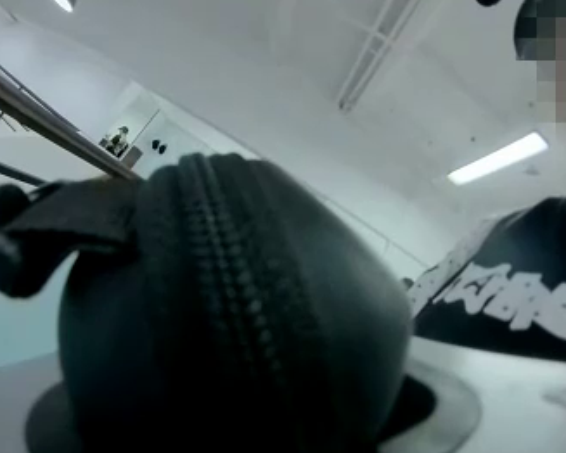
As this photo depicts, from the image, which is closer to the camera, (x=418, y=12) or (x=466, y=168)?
(x=418, y=12)

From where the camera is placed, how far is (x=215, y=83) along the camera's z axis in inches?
136.96

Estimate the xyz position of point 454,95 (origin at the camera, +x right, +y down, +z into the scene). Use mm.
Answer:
(1889, -1362, 2386)

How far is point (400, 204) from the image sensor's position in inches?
139.70

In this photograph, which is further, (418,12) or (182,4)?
(182,4)

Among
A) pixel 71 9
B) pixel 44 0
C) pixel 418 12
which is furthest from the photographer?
pixel 44 0

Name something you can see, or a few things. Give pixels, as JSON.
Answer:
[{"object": "case", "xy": [229, 329]}]

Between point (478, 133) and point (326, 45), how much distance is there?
2129mm

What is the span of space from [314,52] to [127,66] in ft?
10.074

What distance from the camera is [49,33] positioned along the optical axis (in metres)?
3.379

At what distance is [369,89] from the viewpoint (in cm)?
288.5

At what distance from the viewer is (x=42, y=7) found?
3008 mm

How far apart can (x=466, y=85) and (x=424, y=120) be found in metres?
0.775

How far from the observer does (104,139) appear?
383.6 cm

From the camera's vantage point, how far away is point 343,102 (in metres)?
3.380

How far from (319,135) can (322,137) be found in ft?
0.179

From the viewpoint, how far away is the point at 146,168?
5.064 m

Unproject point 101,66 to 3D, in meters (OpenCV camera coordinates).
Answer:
(-3.209, -2.835, 3.476)
